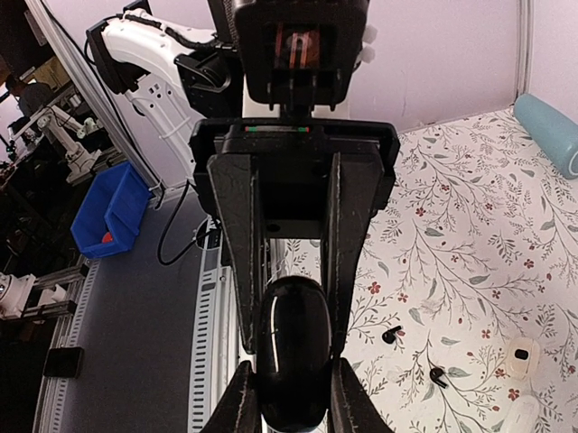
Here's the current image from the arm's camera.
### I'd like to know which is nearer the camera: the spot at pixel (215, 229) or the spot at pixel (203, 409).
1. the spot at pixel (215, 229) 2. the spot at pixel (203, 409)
2

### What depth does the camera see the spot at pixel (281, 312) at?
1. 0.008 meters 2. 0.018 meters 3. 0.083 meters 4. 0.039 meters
3

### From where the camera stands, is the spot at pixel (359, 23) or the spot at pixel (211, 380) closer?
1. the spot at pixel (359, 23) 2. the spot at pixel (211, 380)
1

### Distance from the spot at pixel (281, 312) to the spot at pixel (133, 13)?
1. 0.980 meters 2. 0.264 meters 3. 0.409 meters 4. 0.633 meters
3

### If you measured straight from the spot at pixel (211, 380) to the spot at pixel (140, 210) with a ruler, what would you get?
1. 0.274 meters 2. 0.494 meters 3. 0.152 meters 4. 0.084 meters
2

